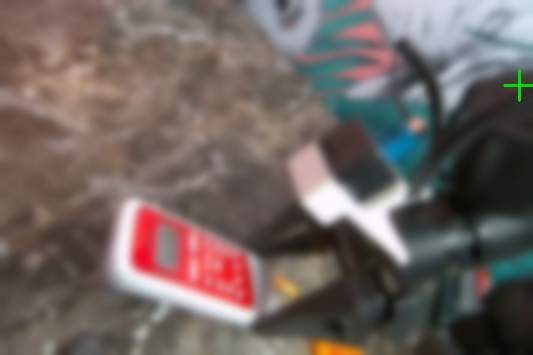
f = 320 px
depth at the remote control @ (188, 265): 0.197 m
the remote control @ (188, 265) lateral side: left
